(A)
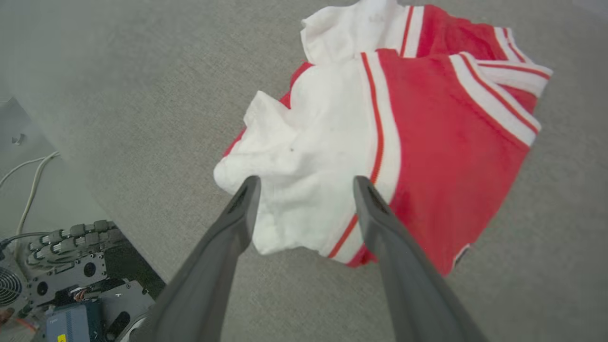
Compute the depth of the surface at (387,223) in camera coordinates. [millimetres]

79 millimeters.

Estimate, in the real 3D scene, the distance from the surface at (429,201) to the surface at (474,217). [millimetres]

35 millimeters.

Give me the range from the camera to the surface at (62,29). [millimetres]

273 millimeters.

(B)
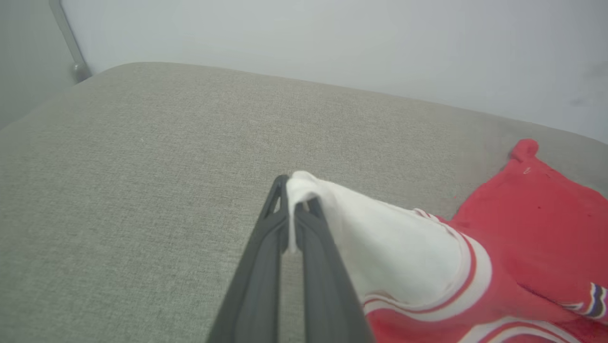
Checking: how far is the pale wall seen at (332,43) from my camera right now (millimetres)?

559 millimeters.

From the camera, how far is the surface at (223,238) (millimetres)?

184 millimeters.

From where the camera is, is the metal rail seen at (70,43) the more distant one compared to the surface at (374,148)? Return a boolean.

True

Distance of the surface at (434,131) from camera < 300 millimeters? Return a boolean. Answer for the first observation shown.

True

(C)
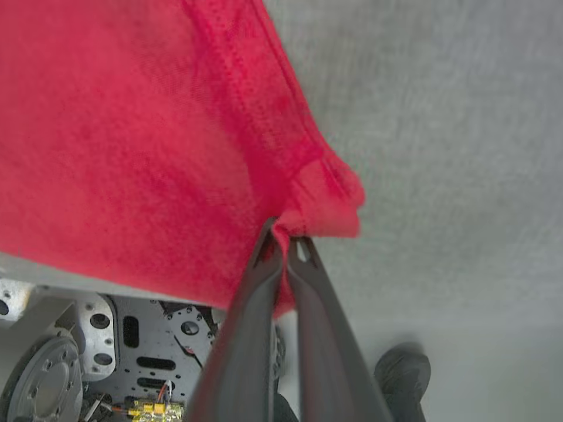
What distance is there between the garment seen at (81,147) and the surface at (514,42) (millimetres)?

169 millimeters.

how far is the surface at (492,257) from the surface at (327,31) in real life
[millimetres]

137 millimeters.

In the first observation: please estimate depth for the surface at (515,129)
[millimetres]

146 millimeters.

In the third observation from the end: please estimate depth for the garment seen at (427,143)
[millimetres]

135 millimeters.

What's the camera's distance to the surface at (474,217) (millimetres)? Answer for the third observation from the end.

140 millimeters.

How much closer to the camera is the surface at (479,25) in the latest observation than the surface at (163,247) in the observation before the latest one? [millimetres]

72 millimeters.

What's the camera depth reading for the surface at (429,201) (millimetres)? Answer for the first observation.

133 millimeters.

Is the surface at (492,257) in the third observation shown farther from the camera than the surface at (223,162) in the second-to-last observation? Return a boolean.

False

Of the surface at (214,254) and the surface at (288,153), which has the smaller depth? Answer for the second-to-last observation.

The surface at (214,254).

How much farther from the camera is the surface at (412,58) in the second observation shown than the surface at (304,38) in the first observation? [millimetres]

354 millimeters.

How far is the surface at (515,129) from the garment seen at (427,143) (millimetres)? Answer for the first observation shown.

67 millimeters.

